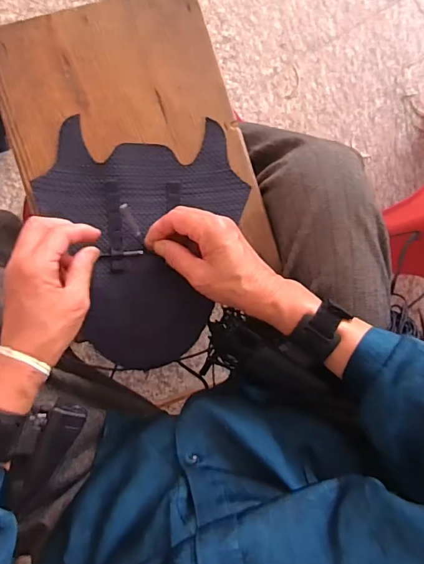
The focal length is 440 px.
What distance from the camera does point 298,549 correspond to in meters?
0.264

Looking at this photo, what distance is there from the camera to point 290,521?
0.907 feet

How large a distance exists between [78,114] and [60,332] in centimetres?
23.4

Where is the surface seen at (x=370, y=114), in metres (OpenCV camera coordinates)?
(0.325, -0.344, 0.899)

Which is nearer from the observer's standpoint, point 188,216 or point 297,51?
point 188,216

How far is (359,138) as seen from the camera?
2.927 ft

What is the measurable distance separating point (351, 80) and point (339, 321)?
0.725 meters

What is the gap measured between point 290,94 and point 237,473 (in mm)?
765

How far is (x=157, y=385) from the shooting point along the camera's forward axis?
85.9cm

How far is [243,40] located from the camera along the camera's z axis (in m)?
0.881

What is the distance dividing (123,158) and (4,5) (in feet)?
2.156

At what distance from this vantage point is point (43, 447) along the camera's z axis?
0.361m

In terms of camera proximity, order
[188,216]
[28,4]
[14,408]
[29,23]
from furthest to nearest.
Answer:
1. [28,4]
2. [29,23]
3. [188,216]
4. [14,408]

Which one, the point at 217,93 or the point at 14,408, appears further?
the point at 217,93

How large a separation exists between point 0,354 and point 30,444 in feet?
0.254

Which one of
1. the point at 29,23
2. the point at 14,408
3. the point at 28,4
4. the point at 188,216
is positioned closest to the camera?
the point at 14,408

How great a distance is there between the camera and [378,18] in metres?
0.909

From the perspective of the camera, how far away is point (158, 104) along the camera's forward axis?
0.457m

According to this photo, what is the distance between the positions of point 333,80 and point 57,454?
0.858 meters

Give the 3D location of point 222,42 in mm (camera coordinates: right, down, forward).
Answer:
(21, -482, 880)

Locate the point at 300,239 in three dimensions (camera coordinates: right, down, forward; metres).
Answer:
(0.086, -0.042, 0.425)

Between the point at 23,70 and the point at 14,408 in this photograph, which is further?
the point at 23,70

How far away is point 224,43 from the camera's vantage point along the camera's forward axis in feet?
2.891
